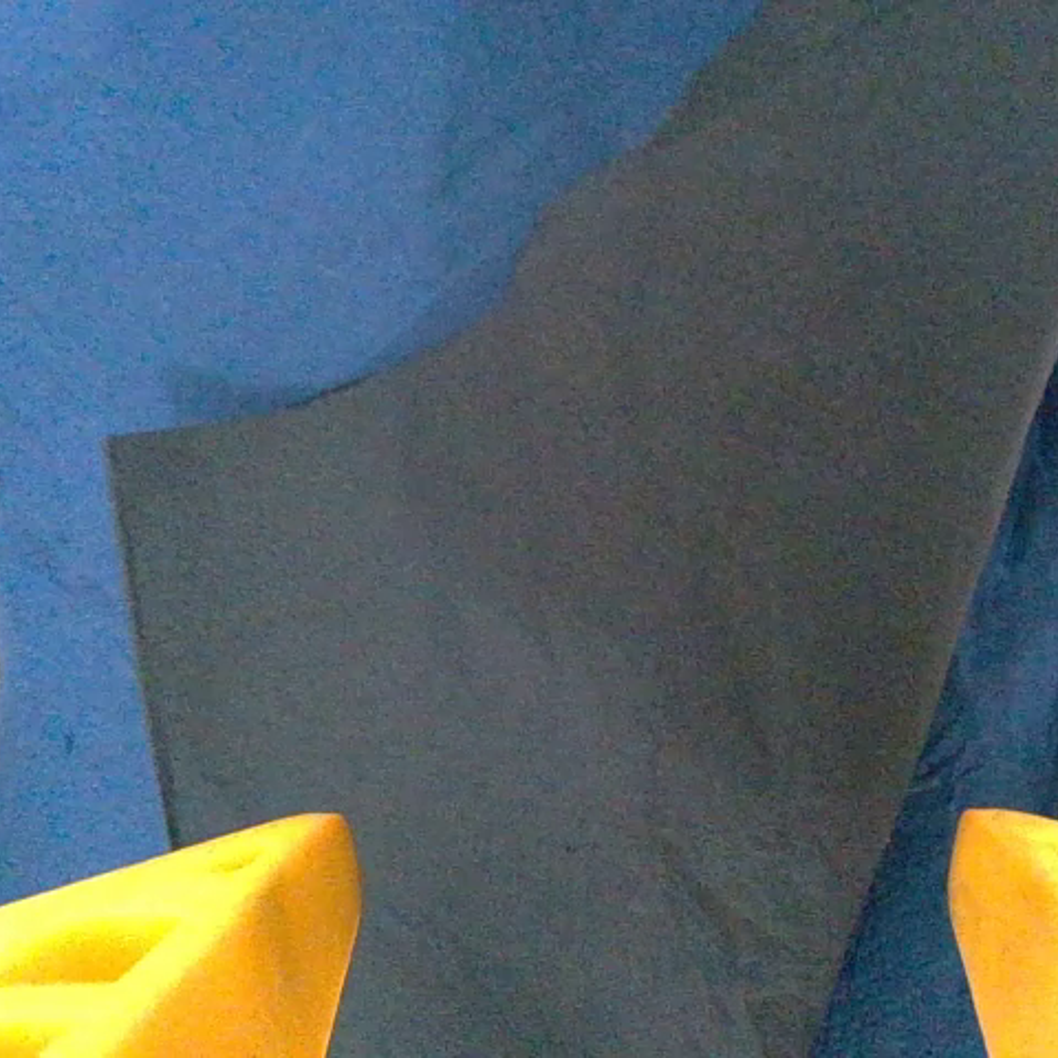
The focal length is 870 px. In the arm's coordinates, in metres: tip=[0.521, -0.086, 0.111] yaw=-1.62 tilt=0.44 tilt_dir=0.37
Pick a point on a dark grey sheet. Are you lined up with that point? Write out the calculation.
Dark grey sheet: pixel (613, 618)
Spot straight below the gripper: (700, 744)
Error right in the image ≈ -0.014 m
Error up in the image ≈ 0.018 m
Image right, in the arm's axes = (cos(yaw), sin(yaw)) = (cos(-1.62), sin(-1.62)) = (-0.049, -0.999)
Image up, in the arm's axes = (-sin(yaw), cos(yaw)) = (0.999, -0.049)
Move = error right · image right + error up · image up = -0.014 · (-0.049, -0.999) + 0.018 · (0.999, -0.049) = (0.019, 0.013) m
New position = tip + move = (0.521, -0.086) + (0.019, 0.013) = (0.540, -0.073) m
Distance to move = √(0.019² + 0.013²) = 0.023 m
Lined up (within 0.02 m)? 0.023 ≥ 0.02, so no
